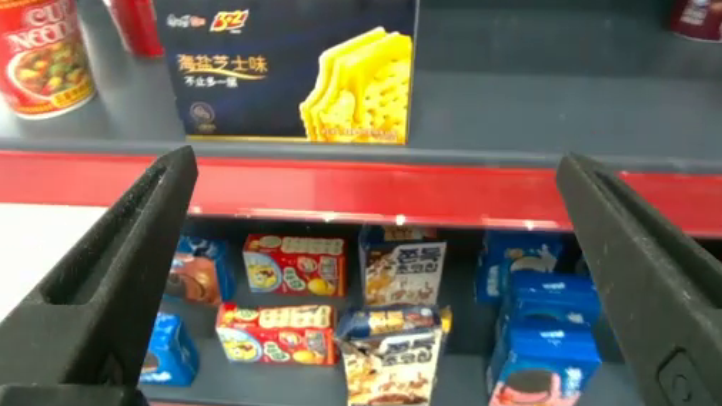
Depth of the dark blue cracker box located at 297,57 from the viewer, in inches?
12 in
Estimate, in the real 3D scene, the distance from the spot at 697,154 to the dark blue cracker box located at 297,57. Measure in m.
0.29 m
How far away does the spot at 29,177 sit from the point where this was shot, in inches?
14 in
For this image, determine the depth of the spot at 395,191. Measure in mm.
345 mm
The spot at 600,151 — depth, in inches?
13 in
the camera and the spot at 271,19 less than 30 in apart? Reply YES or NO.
YES
